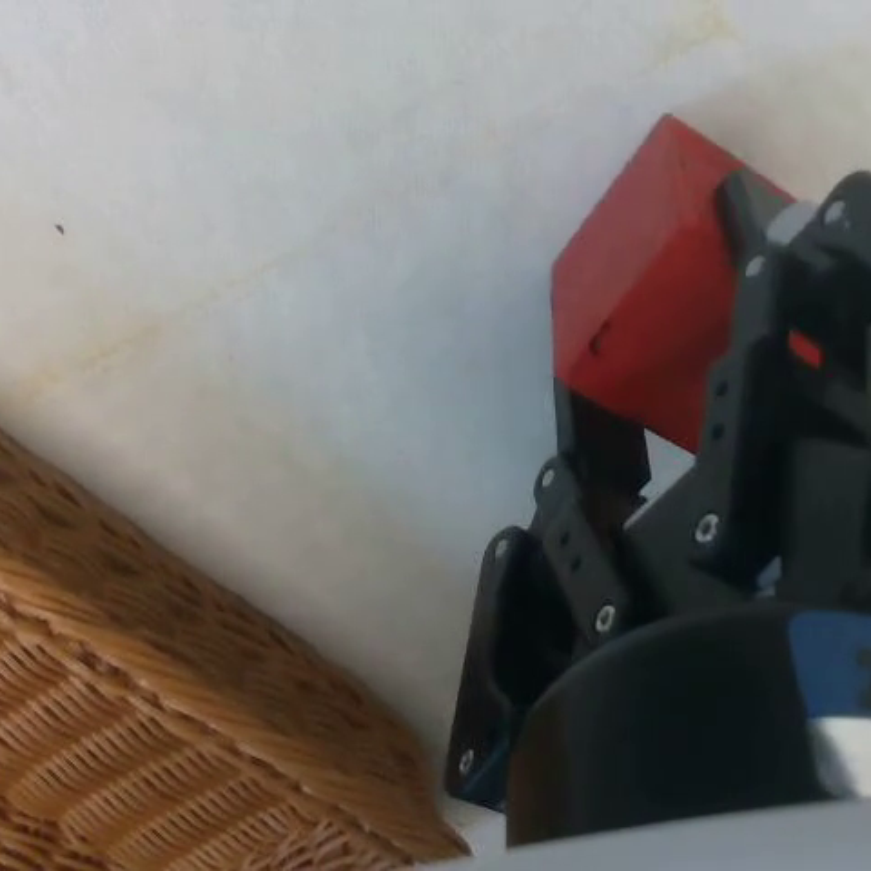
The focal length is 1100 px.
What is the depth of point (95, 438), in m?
0.322
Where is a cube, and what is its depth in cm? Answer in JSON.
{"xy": [641, 307], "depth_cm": 23.1}
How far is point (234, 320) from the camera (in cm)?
29.5
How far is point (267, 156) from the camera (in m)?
0.266
